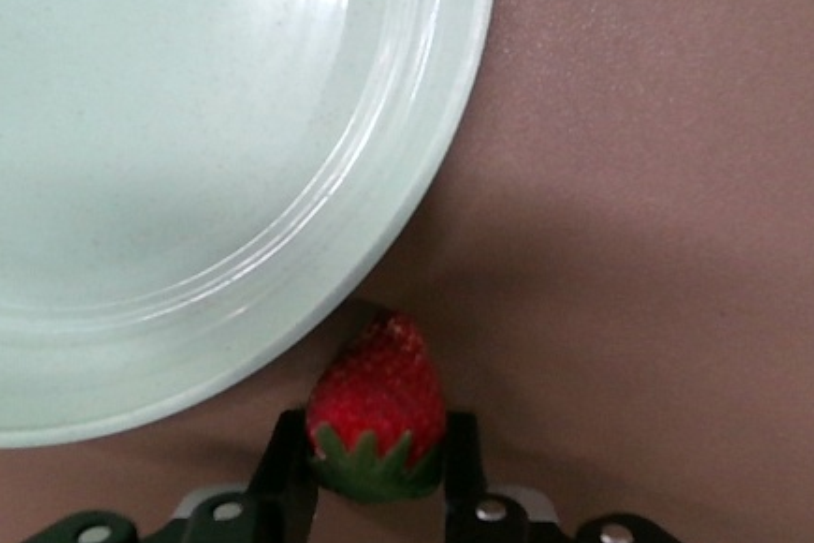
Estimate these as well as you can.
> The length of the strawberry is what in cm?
3.8 cm
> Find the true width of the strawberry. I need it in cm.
2.7 cm
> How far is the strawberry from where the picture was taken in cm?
13.6 cm
